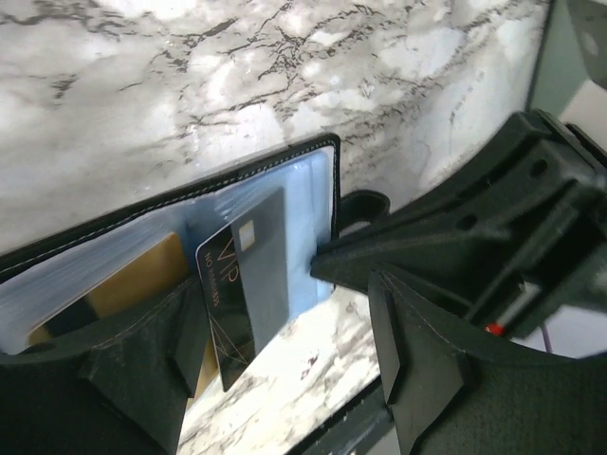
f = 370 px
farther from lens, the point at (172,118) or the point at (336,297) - the point at (336,297)
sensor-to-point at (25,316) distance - 4.2 inches
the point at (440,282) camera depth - 7.2 inches
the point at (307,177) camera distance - 6.7 inches
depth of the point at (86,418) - 2.6 inches
